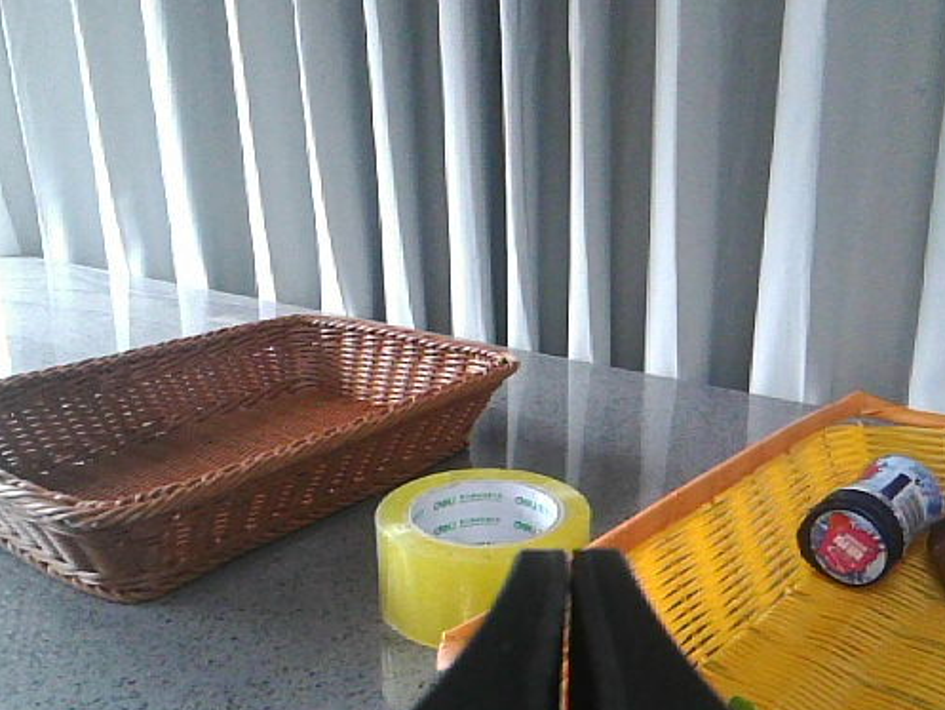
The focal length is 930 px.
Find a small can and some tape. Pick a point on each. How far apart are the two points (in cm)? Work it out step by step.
Small can: pixel (854, 535), depth ≈ 47.8 cm
Tape: pixel (521, 514), depth ≈ 53.4 cm
Gap across the image ≈ 17.2 cm
Depth gap = 53.4 - 47.8 = 5.6 cm
Straight-line distance = sqrt(gap across the image^2 + depth gap^2) = sqrt(17.2^2 + 5.6^2) = 18.1 cm
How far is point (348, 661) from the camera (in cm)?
44.3
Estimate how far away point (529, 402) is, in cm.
79.9
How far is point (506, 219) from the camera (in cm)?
100.2
